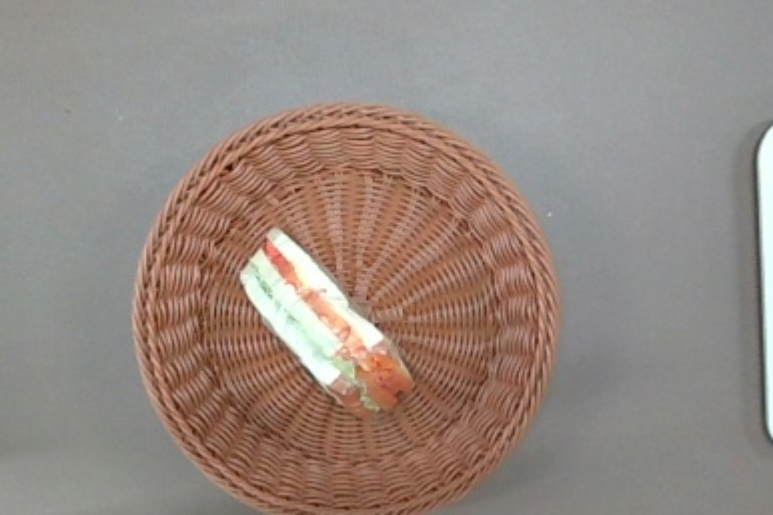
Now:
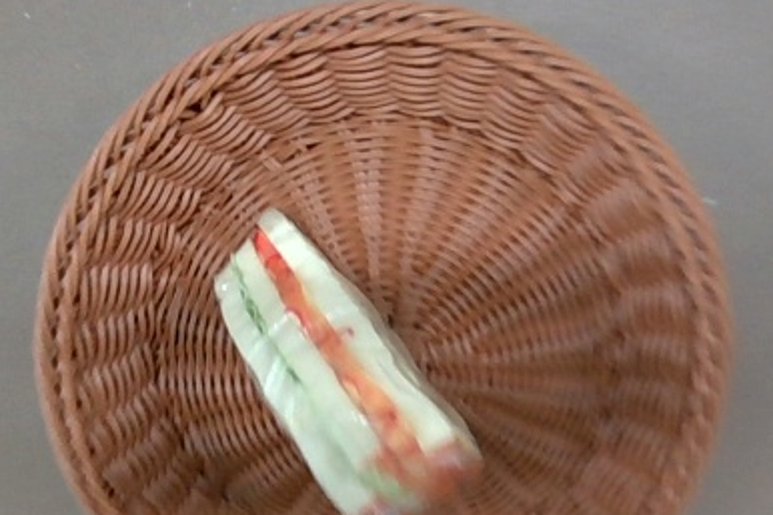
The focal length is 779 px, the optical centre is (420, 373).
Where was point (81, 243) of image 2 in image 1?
[161, 249]
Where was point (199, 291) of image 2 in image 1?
[229, 282]
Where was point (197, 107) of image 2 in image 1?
[230, 167]
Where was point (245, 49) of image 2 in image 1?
[258, 133]
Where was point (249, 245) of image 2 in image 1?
[260, 251]
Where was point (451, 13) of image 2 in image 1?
[376, 108]
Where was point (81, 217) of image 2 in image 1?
[161, 233]
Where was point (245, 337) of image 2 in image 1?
[261, 302]
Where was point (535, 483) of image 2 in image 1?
[451, 402]
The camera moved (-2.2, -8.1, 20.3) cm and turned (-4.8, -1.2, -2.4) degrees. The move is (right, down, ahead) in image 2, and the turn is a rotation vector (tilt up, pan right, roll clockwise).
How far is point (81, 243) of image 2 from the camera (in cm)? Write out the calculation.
Match in image 1: (161, 249)
Lens distortion: small
With the camera's turn undone = (161, 249) rotated by (4.8, 1.2, 2.4) degrees = (181, 172)
Disparity in x = 181 − 81 = 100 px
Pixels from centre = 181 − 420 = -239 px
Depth = (focal length × move right − pixels from centre × move ahead) / disparity = (779 × (-2.2) − (-239) × 20.3) / 100 = (-1713.8 − (-4851.7)) / 100 = 3137.9 / 100 = 31.4 cm
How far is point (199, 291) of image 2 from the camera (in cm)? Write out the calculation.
Match in image 1: (229, 282)
Lens distortion: small
With the camera's turn undone = (229, 282) rotated by (4.8, 1.2, 2.4) degrees = (249, 208)
Disparity in y = 208 − 291 = -83 px
Pixels from centre = 208 − 373 = -165 px
Depth = (focal length × move down − pixels from centre × move ahead) / disparity = (779 × (-8.1) − (-165) × 20.3) / (-83) = (-6309.9 − (-3349.5)) / (-83) = -2960.4 / (-83) = 35.7 cm
